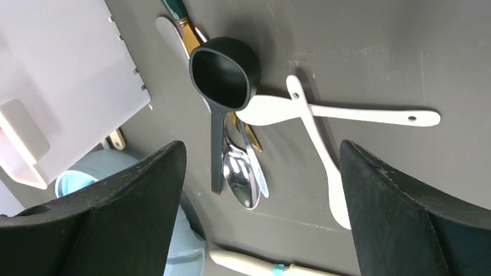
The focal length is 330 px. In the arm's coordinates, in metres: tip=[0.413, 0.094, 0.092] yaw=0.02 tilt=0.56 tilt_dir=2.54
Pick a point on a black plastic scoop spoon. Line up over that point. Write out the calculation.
Black plastic scoop spoon: pixel (215, 68)
Where the gripper would land: (318, 78)
Offset right in the image ≈ -0.065 m
Offset up in the image ≈ -0.002 m
Image right, in the arm's axes = (cos(yaw), sin(yaw)) = (cos(0.02), sin(0.02)) = (1.000, 0.020)
Image up, in the arm's axes = (-sin(yaw), cos(yaw)) = (-0.020, 1.000)
Move = offset right × image right + offset up × image up = -0.065 × (1.000, 0.020) + (-0.002) × (-0.020, 1.000) = (-0.065, -0.003) m
New position = tip + move = (0.413, 0.094) + (-0.065, -0.003) = (0.348, 0.091) m
Length of the move = √((-0.065)² + (-0.003)²) = 0.065 m
Lined up before moving (within 0.02 m)? 0.065 ≥ 0.02, so no
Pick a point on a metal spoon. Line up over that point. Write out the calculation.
Metal spoon: pixel (239, 175)
Where the gripper would land: (318, 78)
Offset right in the image ≈ -0.055 m
Offset up in the image ≈ -0.099 m
Image right, in the arm's axes = (cos(yaw), sin(yaw)) = (cos(0.02), sin(0.02)) = (1.000, 0.020)
Image up, in the arm's axes = (-sin(yaw), cos(yaw)) = (-0.020, 1.000)
Move = offset right × image right + offset up × image up = -0.055 × (1.000, 0.020) + (-0.099) × (-0.020, 1.000) = (-0.053, -0.100) m
New position = tip + move = (0.413, 0.094) + (-0.053, -0.100) = (0.360, -0.006) m
Length of the move = √((-0.053)² + (-0.100)²) = 0.113 m
Lined up before moving (within 0.02 m)? 0.113 ≥ 0.02, so no
